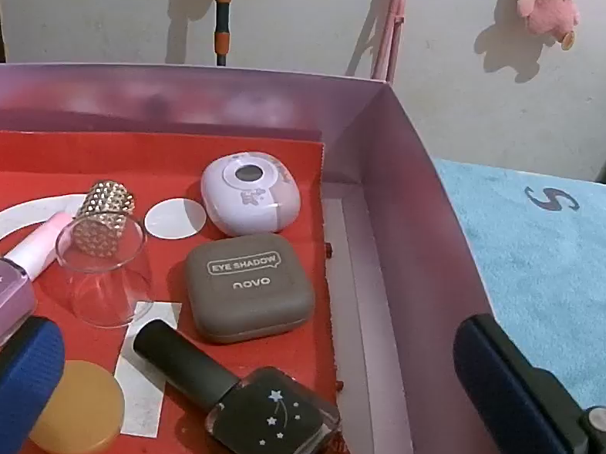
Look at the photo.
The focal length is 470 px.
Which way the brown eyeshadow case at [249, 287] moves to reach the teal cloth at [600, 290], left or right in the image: right.
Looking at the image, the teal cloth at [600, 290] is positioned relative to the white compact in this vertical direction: down.
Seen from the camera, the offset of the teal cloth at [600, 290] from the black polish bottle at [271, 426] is 18.9 centimeters to the right, 1.5 centimeters up and 7.7 centimeters forward.
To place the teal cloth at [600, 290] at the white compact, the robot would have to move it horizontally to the left in the image.
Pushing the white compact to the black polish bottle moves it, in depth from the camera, closer
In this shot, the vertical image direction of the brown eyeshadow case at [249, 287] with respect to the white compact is down.
